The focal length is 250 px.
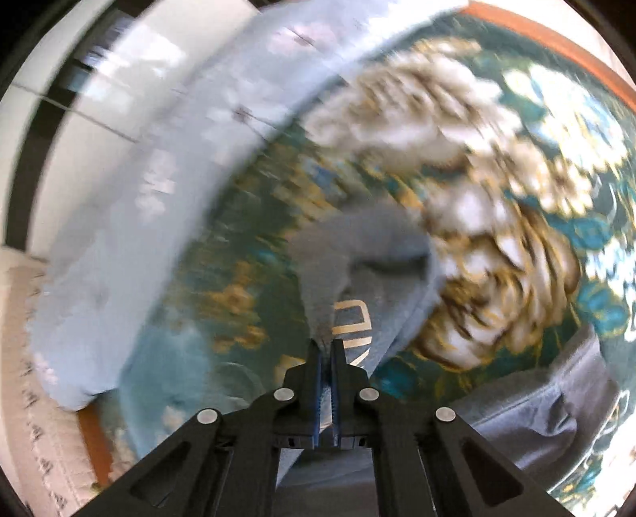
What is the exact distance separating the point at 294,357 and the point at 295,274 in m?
0.089

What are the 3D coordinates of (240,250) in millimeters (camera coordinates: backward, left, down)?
(-323, 105, -12)

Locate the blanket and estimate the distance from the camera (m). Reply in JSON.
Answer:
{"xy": [236, 247], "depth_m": 0.328}

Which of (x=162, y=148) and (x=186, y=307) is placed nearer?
(x=186, y=307)

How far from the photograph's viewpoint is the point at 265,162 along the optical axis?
1.135 feet

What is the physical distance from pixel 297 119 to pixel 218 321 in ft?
1.068

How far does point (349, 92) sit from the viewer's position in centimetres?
30.8

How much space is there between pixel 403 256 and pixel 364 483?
223 mm

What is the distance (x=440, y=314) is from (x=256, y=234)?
238 millimetres

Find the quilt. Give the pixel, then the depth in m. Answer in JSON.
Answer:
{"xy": [164, 166], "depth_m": 0.423}

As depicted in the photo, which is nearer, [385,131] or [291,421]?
[291,421]

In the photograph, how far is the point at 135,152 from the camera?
1.824 ft

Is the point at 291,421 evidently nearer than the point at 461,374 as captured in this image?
Yes

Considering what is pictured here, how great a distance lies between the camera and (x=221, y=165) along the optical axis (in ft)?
1.109

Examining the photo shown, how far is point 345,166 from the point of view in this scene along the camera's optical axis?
10.80 inches

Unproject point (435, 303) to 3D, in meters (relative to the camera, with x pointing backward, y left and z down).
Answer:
(-0.190, -0.100, 0.037)

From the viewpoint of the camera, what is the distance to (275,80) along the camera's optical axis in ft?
1.053

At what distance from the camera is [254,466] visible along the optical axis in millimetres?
43

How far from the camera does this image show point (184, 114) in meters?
0.449

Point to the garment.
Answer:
(550, 403)
